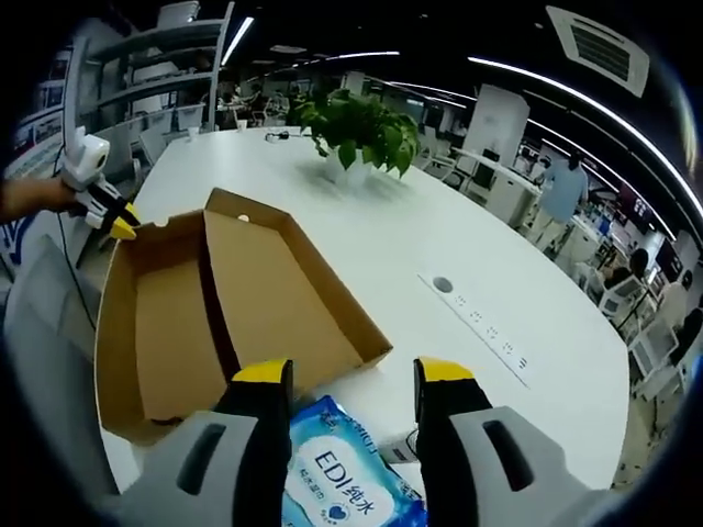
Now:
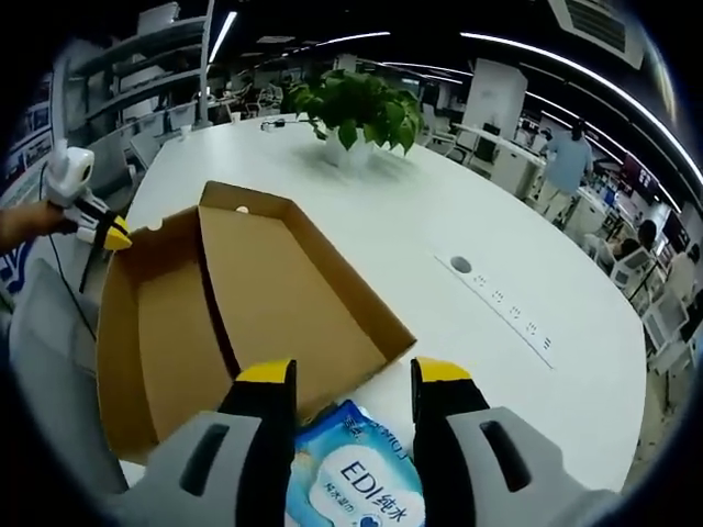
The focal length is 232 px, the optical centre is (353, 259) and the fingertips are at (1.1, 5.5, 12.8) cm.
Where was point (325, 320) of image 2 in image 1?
[311, 323]
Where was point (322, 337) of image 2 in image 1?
[307, 337]
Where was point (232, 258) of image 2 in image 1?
[233, 261]
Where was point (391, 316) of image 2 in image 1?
[372, 325]
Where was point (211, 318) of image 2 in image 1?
[207, 314]
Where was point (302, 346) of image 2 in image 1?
[289, 343]
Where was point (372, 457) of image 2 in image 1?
[344, 448]
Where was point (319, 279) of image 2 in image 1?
[308, 287]
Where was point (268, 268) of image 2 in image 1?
[264, 273]
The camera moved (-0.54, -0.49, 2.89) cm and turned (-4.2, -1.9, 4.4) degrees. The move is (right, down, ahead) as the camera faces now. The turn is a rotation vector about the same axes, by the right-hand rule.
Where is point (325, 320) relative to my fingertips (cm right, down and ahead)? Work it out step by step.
Match in image 1: (311, 323)
Lens distortion: too large to triangulate
Estimated depth ≈ 23.5 cm
Right of the camera = (x - centre x) × depth / focal length = (325 - 353) × 23.5 / 232 = -2.8 cm
Down from the camera = (y - centre y) × depth / focal length = (320 - 259) × 23.5 / 232 = 6.2 cm
From the fingertips = (right, down, depth) - fingertips = (-2.8, 6.2, 23.5) - (1.1, 5.5, 12.8) = (-3.9, 0.7, 10.7) cm
Would closing now pinch that exact spot? no
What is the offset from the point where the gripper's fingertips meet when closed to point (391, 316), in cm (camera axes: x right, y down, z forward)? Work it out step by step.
Match in image 1: (372, 325)
Lens distortion: small
Corrected for the turn = (372, 325) rotated by (4.2, 1.9, -4.4) degrees = (384, 305)
Disparity in y = 305 - 316 = -11 px
Pixels from centre = 305 - 259 = 46 px
Depth = (focal length × move down - pixels from centre × move ahead) / disparity = (232 × (-0.49) - 46 × 2.89) / (-11) = (-113.68 - 132.94) / (-11) = -246.62 / (-11) = 22.4 cm
Right of the camera ≈ 3.8 cm
Down from the camera ≈ 5.7 cm
From the fingertips = (right, down, depth) - fingertips = (3.8, 5.7, 22.4) - (1.1, 5.5, 12.8) = (2.7, 0.2, 9.6) cm
Would closing now pinch that exact spot? no
